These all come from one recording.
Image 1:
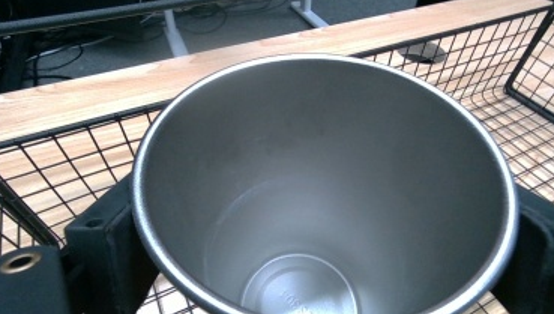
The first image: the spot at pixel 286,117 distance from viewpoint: 10.7 cm
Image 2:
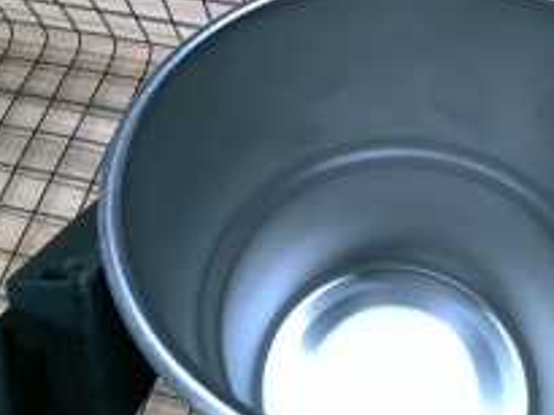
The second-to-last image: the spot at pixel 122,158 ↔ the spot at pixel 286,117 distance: 16.3 cm
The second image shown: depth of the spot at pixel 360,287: 12.2 cm
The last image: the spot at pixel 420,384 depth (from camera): 10.8 cm
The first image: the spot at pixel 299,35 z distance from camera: 35.0 cm
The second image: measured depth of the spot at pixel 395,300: 12.0 cm
